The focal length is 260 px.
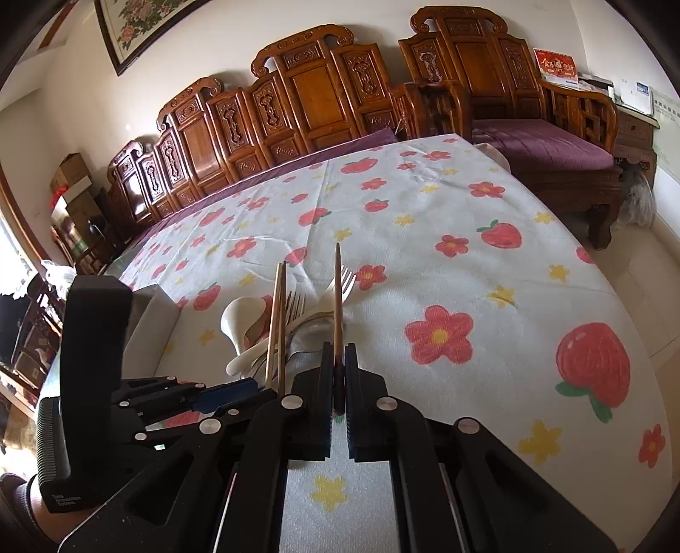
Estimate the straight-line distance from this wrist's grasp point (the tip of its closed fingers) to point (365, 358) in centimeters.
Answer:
7.4

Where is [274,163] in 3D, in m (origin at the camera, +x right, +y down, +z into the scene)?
(-0.320, -0.617, 1.185)

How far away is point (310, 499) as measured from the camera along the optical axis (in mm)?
130

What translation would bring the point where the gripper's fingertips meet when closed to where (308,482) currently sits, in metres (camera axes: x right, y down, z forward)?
(-0.021, 0.095, 0.011)

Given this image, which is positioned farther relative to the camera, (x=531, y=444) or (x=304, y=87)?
(x=304, y=87)

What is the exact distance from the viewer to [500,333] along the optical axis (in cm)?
17.1

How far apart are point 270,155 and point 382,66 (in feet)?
2.304

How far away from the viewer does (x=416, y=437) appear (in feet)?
0.203

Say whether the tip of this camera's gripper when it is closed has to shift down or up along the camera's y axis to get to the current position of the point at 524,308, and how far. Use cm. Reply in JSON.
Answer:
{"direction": "up", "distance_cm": 1.9}

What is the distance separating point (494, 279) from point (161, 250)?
72.5 cm

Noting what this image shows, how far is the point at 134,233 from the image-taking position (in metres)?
1.513

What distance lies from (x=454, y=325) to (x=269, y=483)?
18.0cm

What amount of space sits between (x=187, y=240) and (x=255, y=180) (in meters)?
0.684

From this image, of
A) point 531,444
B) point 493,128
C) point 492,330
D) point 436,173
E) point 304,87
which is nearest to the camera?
point 531,444

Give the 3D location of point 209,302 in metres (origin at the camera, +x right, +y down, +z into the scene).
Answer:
(-0.174, 0.020, 0.323)

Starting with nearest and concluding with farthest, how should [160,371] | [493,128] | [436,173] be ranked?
[160,371], [436,173], [493,128]

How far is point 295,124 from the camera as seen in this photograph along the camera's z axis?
1.059 metres

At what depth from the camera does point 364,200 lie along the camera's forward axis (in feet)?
1.229

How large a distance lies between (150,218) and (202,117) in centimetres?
81.2

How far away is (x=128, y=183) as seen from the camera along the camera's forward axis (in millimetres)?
1306

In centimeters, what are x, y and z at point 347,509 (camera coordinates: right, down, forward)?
(0.5, 13.9, 12.0)

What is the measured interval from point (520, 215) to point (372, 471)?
0.303 m

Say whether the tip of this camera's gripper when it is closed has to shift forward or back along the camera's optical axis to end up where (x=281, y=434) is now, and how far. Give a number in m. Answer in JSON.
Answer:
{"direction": "back", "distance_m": 0.065}

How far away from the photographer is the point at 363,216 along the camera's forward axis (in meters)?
0.345

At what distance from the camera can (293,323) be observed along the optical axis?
0.761ft

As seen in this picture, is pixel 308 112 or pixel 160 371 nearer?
pixel 160 371

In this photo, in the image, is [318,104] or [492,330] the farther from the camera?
[318,104]
